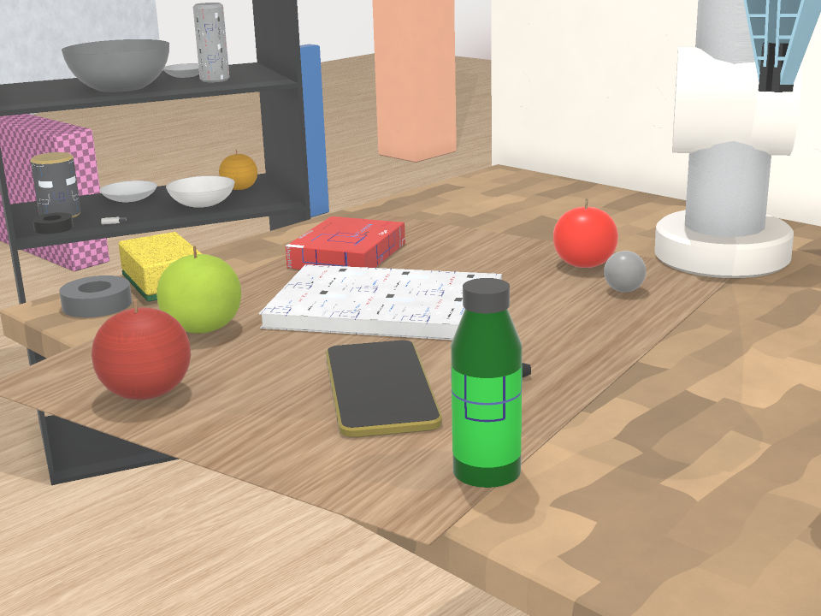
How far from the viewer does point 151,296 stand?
1072 millimetres

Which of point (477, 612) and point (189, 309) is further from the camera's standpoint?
point (477, 612)

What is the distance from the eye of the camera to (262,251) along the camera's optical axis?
121.3 centimetres

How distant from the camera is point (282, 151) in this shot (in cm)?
210.8

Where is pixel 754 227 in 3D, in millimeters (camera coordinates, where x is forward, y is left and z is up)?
(1102, -344, 81)

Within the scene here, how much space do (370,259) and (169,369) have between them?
33.9 centimetres

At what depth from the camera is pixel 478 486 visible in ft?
2.388

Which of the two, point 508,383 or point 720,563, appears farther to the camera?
point 508,383

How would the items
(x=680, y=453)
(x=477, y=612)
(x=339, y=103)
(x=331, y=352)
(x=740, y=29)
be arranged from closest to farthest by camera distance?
(x=680, y=453), (x=331, y=352), (x=740, y=29), (x=477, y=612), (x=339, y=103)

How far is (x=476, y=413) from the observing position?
709 mm

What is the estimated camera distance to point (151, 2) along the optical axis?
242.18 inches

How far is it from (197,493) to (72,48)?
818 millimetres

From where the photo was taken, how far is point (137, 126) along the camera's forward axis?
5.053 meters

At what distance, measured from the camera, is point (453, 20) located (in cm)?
420.4

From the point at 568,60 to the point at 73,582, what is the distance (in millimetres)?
1090

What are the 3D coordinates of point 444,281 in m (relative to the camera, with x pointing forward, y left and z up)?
(1.061, -0.033, 0.026)

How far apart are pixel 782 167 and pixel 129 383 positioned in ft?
2.605
